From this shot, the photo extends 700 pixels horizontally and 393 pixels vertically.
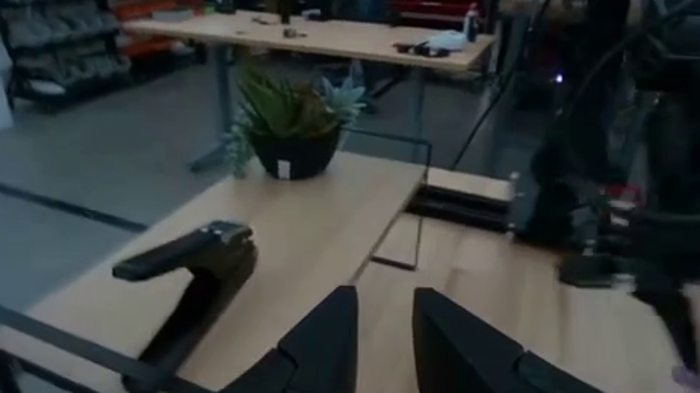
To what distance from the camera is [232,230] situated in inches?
13.92

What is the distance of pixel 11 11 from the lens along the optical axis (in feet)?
12.970

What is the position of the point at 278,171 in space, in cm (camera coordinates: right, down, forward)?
(-7.9, -2.7, 54.7)

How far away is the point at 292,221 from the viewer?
1.550 feet

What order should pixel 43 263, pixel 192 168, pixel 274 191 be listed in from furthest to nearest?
1. pixel 192 168
2. pixel 43 263
3. pixel 274 191

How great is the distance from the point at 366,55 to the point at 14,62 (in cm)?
334.4

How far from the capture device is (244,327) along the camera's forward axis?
0.337 meters

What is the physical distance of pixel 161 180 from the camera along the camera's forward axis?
3070 millimetres

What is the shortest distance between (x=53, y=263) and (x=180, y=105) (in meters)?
2.390

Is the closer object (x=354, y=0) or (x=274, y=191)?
(x=274, y=191)

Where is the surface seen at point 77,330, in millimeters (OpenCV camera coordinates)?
(-188, 93, 330)

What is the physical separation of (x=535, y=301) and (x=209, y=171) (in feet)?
9.351

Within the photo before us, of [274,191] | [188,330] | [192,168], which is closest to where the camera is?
[188,330]

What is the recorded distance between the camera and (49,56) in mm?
4306

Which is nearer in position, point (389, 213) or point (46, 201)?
point (389, 213)

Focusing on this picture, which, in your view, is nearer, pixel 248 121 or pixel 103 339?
pixel 103 339

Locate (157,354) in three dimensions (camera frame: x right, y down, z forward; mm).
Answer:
(-122, 101, 304)

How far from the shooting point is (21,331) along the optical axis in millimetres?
302

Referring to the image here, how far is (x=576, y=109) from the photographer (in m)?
0.607

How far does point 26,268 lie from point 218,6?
2325 millimetres

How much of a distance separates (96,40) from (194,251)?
513.1cm

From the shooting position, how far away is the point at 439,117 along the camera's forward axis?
3.810 meters

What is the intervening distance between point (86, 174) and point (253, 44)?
138.7 centimetres
